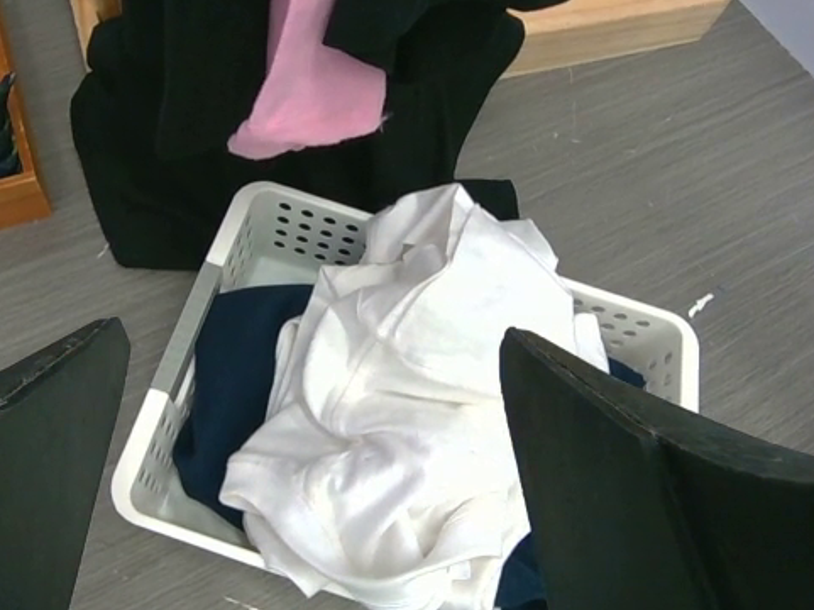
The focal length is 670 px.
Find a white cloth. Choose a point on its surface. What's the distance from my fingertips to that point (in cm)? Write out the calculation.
Where the fingertips would meet: pixel (311, 339), depth: about 14.9 cm
White cloth: pixel (376, 485), depth: about 30.1 cm
Forward = object depth - fingertip depth = 30.1 - 14.9 = 15.2 cm
Right of the fingertips: about 2.7 cm
Down from the fingertips: about 8.4 cm
Straight-line distance = sqrt(forward^2 + right^2 + down^2) = sqrt(15.2^2 + 2.7^2 + 8.4^2) = 17.6 cm
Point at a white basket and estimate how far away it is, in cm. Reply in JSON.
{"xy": [278, 234], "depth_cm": 45.2}
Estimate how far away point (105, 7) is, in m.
0.490
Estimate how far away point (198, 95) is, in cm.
25.0
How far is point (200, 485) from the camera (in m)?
0.374
